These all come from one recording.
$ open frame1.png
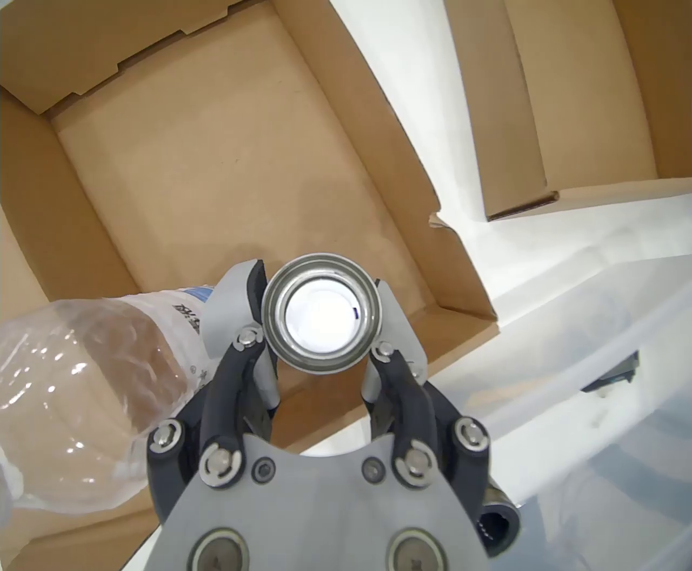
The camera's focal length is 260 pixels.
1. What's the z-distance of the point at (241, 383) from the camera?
It's roughly 81 mm from the lens.
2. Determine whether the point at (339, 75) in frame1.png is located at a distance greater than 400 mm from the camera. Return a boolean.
False
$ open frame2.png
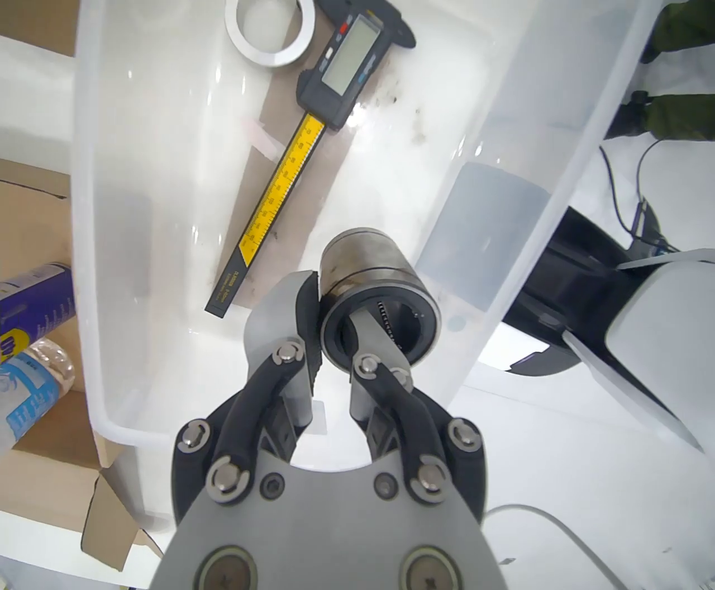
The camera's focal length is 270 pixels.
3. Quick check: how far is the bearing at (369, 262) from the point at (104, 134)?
They're about 196 mm apart.
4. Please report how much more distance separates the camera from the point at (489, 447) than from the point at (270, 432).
The point at (489, 447) is 1329 mm farther back.
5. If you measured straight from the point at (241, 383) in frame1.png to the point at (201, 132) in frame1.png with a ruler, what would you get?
About 200 mm apart.
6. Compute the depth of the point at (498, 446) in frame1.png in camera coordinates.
I'd estimate 225 mm.
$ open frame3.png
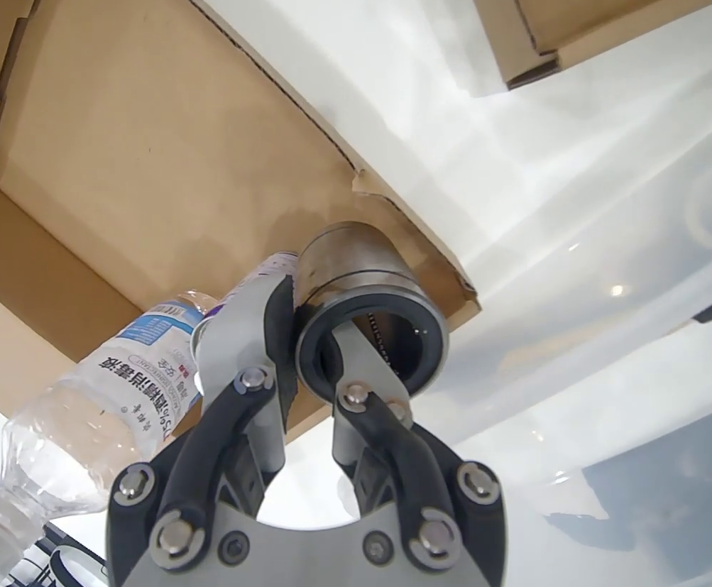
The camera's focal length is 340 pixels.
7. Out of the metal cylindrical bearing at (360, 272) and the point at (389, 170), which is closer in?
The metal cylindrical bearing at (360, 272), I think.
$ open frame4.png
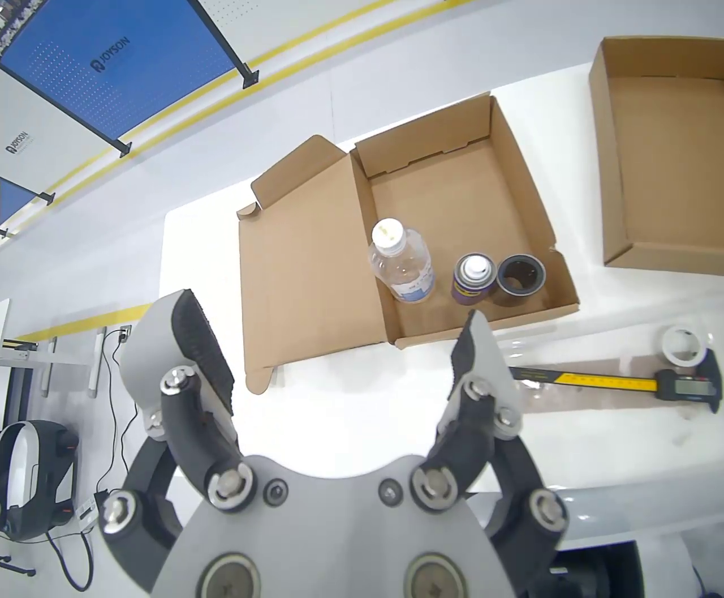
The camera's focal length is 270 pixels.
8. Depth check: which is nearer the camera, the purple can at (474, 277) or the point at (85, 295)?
Closer: the purple can at (474, 277)
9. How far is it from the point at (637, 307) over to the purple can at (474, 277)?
Roughly 228 mm.
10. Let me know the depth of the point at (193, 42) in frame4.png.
Close to 1706 mm.
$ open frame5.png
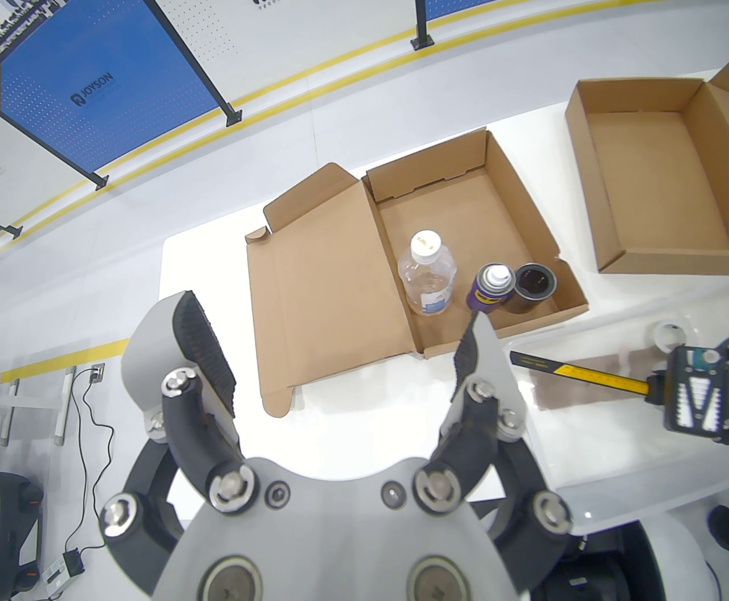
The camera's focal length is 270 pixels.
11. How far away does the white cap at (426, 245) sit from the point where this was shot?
It's about 273 mm away.
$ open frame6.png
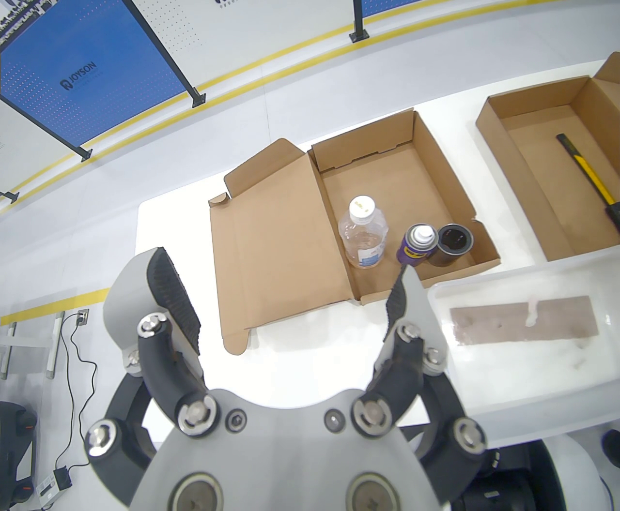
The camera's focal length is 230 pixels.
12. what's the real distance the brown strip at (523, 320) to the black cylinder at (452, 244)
About 166 mm.
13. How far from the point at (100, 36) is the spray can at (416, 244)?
Approximately 2538 mm.
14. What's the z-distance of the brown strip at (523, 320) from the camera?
That's 341 mm.
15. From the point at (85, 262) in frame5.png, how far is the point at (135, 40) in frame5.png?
Looks like 1620 mm.
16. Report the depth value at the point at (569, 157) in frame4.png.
It's 374 mm away.
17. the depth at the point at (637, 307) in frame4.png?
313 mm from the camera.
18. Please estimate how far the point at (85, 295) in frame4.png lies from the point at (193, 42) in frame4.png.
Around 2089 mm.
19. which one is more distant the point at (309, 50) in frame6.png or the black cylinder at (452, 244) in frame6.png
The point at (309, 50) in frame6.png, it's more distant.
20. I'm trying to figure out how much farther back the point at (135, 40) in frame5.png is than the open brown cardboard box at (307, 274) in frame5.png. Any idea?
The point at (135, 40) in frame5.png is farther by 1021 mm.
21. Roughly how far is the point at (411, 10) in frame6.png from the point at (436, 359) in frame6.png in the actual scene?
Looks like 2769 mm.
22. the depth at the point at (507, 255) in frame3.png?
That's 212 mm.
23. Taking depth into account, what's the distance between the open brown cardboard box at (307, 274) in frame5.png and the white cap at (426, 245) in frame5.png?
The distance is about 254 mm.
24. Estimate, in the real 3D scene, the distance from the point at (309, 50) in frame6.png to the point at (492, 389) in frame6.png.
I get 2519 mm.
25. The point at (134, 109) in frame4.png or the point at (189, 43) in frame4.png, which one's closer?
That's the point at (189, 43) in frame4.png.
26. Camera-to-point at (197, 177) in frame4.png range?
The depth is 1928 mm.
